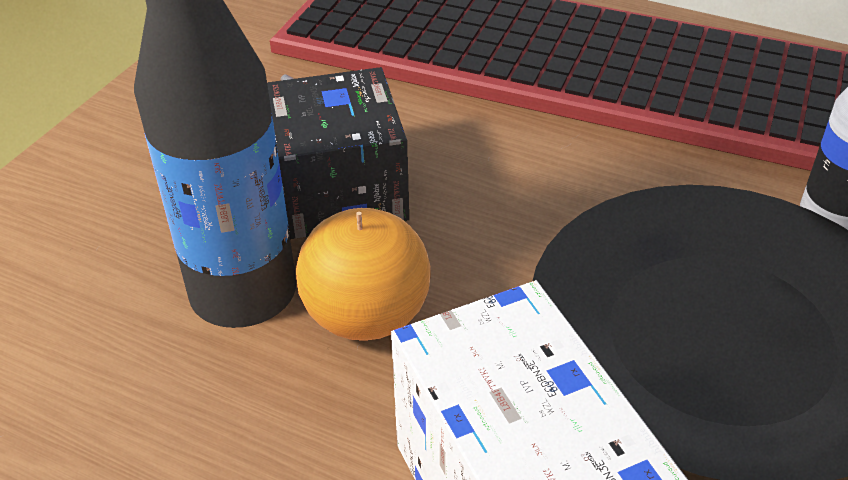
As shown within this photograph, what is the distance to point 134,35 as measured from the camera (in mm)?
2144

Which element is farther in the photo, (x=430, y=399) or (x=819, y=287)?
(x=819, y=287)

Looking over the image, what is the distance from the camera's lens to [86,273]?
0.548 m

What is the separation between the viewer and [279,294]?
0.517 meters

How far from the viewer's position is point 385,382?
48.9cm

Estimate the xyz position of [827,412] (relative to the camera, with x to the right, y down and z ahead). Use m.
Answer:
(0.194, 0.083, 0.465)

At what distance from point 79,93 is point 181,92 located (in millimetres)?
1697

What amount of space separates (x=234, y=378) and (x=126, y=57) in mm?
1742

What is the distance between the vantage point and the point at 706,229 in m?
0.553

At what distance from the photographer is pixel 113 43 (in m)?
2.121

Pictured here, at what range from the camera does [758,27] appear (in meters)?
0.729

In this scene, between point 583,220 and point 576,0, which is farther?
point 576,0

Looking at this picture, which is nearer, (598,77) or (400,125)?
(400,125)

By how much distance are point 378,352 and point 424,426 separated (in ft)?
0.354

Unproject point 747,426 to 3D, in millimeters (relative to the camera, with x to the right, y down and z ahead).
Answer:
(155, 89, 463)

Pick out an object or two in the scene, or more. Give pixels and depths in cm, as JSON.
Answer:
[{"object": "plate", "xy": [716, 324], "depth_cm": 51.0}]

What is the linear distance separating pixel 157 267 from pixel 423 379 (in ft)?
0.752

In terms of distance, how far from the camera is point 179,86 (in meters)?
0.416
